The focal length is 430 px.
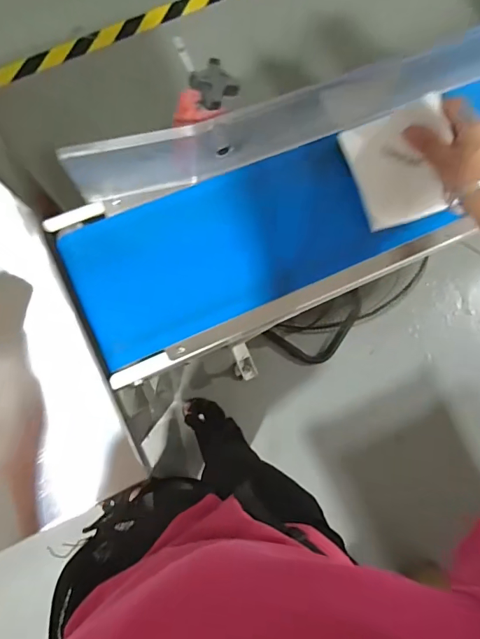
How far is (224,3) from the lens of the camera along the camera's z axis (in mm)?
1500

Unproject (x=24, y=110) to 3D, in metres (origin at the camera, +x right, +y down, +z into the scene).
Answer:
(-0.709, -0.689, 1.417)

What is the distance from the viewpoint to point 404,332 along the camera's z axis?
1.41 meters

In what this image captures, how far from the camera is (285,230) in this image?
50.6cm

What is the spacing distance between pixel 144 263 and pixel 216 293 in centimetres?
9.1

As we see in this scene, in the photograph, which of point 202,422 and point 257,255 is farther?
point 202,422

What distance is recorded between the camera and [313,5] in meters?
1.51

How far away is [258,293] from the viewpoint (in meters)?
0.51

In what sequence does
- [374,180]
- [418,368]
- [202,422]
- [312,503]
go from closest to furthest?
[374,180], [312,503], [202,422], [418,368]

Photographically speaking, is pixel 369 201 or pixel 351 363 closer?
pixel 369 201

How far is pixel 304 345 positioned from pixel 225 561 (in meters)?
1.12

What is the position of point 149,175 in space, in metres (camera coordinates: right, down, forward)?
(-0.095, -0.151, 0.454)

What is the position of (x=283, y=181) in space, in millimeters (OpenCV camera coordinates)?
(51, -160, 498)

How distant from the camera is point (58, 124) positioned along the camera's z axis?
146.4 centimetres

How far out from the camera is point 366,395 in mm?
1449

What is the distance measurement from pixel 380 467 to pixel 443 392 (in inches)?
12.24

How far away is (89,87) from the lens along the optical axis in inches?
58.16

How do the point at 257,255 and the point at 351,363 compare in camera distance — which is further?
the point at 351,363

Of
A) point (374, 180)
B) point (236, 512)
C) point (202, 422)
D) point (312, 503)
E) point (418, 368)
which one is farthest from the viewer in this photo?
point (418, 368)

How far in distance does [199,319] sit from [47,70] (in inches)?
51.83

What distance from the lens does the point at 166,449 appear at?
4.157ft

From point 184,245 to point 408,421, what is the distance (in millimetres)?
1138

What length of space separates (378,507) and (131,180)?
4.241ft
